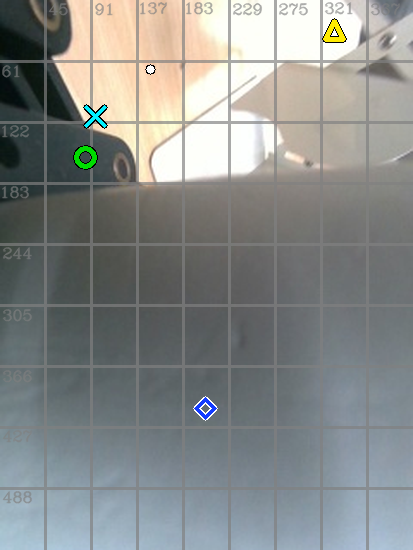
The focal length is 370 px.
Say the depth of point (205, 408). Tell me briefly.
Maybe 4.3 centimetres.
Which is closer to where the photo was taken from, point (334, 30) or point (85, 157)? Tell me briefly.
Point (85, 157), by the look of it.
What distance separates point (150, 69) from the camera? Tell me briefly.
Maybe 24.6 centimetres.
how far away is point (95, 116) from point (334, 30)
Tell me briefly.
Close to 28.1 centimetres.
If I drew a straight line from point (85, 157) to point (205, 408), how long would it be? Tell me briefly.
approx 4.9 centimetres
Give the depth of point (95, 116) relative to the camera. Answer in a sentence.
Its depth is about 23.3 centimetres.
